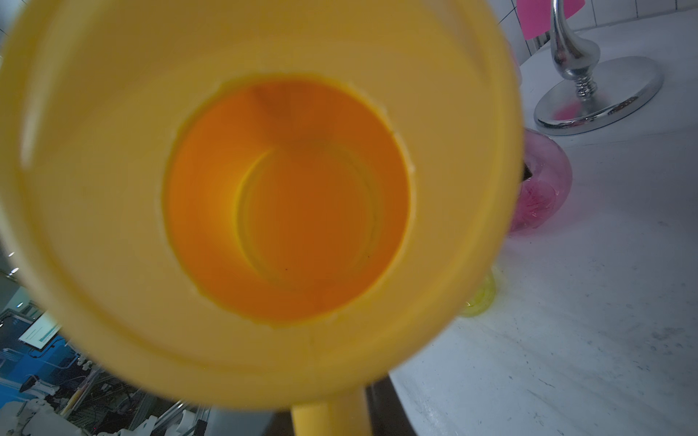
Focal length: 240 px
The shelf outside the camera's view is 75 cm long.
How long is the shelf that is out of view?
The shelf is 75 cm long.

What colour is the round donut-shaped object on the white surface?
Translucent pink

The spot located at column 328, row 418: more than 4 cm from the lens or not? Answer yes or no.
yes

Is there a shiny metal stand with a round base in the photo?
Yes, there is a shiny metal stand with a round base at the upper right.

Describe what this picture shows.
A large round yellow object with an orange centre fills much of the view, above a pale surface holding a few items, with a cluttered room at the lower left.

